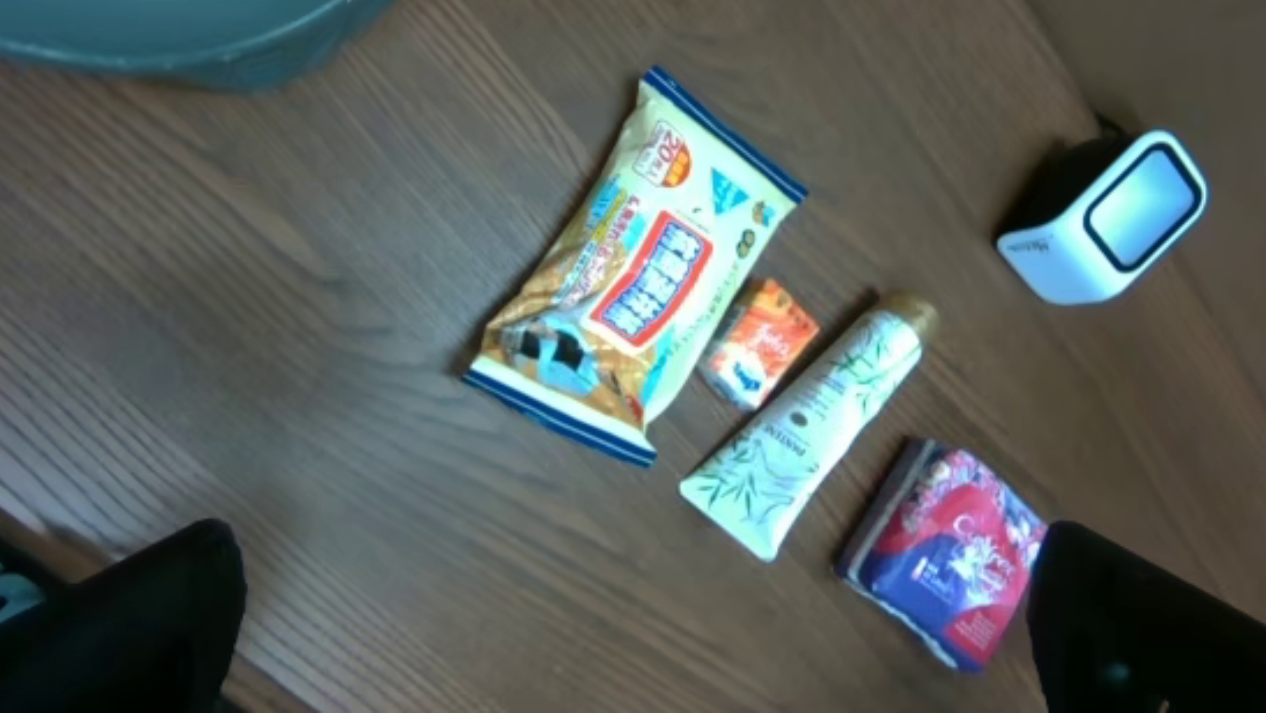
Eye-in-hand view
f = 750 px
**Question:** Suppose the white barcode scanner gets bumped rightward in the photo. Does that move it toward the centre?
**Answer:** no

**Question:** To list the orange packet at [767, 334] after the white barcode scanner when naming things across the image from one edge to the other, which edge, left or right, do you begin at?
**Answer:** right

**Question:** For a close-range photo scan at the same distance, which of the orange packet at [767, 334] or the white barcode scanner would take fewer shots to cover completely?
**Answer:** the orange packet

**Question:** If each were laid down on its own shelf, which would need the longer shelf, the white barcode scanner or the orange packet at [767, 334]?
**Answer:** the white barcode scanner

